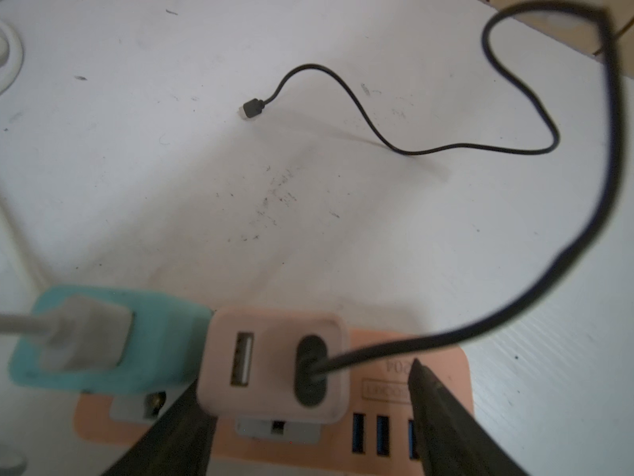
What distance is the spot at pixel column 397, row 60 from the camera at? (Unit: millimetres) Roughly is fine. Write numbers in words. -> Two hundred forty millimetres.
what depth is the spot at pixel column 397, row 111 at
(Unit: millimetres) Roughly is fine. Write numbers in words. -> Two hundred fifteen millimetres.
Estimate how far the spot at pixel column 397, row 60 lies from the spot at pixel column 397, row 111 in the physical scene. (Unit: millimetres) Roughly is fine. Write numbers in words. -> Sixty millimetres.
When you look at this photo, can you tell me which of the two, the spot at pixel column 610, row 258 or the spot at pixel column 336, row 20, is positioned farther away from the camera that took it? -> The spot at pixel column 336, row 20.
